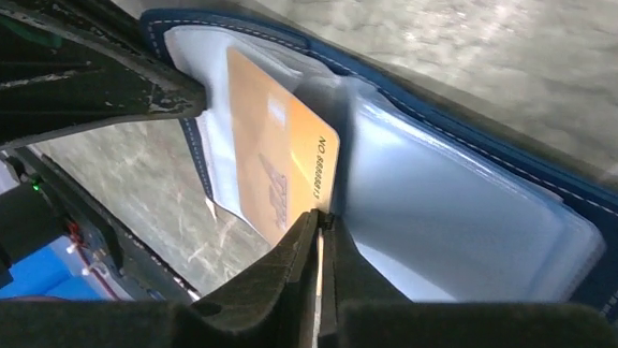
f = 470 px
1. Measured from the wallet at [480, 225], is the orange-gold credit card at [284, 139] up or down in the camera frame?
Up.
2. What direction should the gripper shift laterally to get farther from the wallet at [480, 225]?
Left.
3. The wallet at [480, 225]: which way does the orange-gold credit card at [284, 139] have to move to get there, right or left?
Right.
